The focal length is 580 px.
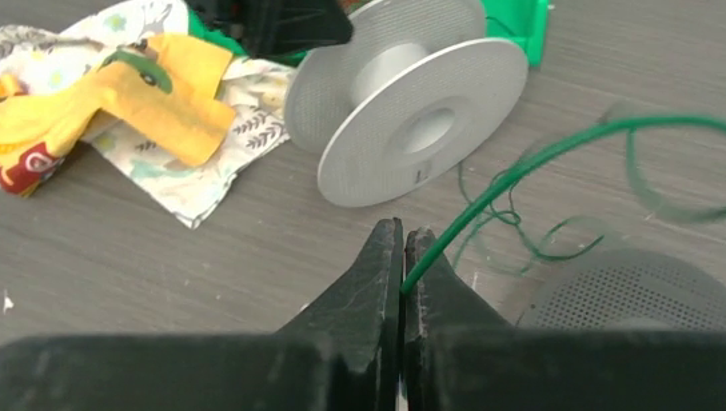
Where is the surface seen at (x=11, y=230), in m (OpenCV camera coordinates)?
(-0.344, 0.023, 0.600)

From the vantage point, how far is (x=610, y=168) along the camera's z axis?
0.55 metres

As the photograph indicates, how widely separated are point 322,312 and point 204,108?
0.54m

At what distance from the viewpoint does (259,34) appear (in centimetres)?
32.4

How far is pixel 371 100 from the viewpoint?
1.264 ft

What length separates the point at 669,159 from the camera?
1.785ft

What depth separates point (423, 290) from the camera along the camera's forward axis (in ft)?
0.32

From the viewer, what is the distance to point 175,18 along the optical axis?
2.025 ft

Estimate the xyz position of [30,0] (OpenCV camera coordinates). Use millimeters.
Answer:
(-398, -247, 711)

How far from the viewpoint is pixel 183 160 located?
558mm

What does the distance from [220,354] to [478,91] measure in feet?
1.45

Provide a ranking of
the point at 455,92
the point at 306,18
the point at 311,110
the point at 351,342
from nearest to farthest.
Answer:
1. the point at 351,342
2. the point at 306,18
3. the point at 455,92
4. the point at 311,110

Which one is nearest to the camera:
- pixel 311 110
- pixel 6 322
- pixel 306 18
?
pixel 306 18

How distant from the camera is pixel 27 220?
602 mm

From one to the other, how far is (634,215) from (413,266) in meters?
0.48

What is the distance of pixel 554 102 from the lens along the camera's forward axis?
22.91 inches

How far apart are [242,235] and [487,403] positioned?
550mm

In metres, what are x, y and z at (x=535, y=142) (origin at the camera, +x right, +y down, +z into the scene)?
(0.175, -0.064, 0.569)

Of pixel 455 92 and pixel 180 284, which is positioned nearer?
pixel 455 92

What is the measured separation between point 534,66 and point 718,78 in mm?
201

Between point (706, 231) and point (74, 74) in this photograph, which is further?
point (74, 74)

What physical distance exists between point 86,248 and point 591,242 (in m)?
0.48

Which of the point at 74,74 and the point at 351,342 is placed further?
the point at 74,74
